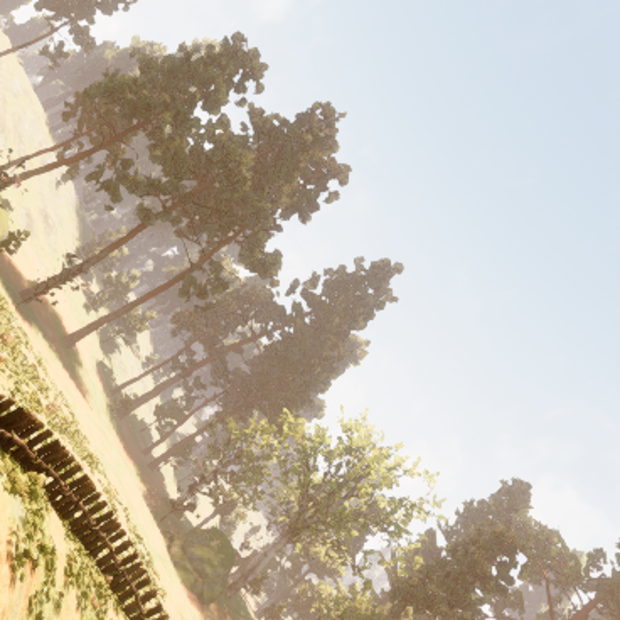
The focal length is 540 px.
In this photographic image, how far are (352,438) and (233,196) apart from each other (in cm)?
2748

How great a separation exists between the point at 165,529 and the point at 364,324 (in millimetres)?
36948

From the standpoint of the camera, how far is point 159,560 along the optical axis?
3821 centimetres

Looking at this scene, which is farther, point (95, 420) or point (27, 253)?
point (27, 253)

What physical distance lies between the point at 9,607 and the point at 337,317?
61401 mm

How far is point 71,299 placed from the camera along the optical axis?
68.8 metres

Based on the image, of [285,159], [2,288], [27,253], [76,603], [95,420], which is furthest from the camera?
[27,253]

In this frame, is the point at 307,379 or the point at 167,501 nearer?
the point at 167,501

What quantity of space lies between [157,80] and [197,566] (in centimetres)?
4227

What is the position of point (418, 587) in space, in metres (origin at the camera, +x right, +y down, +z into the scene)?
(8.75, 23.56, 50.47)

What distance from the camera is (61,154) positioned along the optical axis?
5709 cm

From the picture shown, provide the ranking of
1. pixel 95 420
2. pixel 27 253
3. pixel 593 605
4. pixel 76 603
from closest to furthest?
pixel 76 603
pixel 95 420
pixel 27 253
pixel 593 605

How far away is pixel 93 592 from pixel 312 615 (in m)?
63.2

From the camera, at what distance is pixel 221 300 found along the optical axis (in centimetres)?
7150

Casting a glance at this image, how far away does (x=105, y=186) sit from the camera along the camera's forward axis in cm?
4554

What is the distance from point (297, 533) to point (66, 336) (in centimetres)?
3034

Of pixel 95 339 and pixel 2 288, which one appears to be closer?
pixel 2 288

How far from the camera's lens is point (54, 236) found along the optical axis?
7262 centimetres

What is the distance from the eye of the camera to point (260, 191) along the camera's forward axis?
53.3m

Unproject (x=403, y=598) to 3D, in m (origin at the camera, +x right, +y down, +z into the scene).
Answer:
(7.32, 24.13, 49.41)

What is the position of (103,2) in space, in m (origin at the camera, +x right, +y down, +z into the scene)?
(-26.84, -40.20, 64.14)

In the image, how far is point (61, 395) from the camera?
36.0 m

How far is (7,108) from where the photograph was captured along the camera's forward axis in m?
70.1
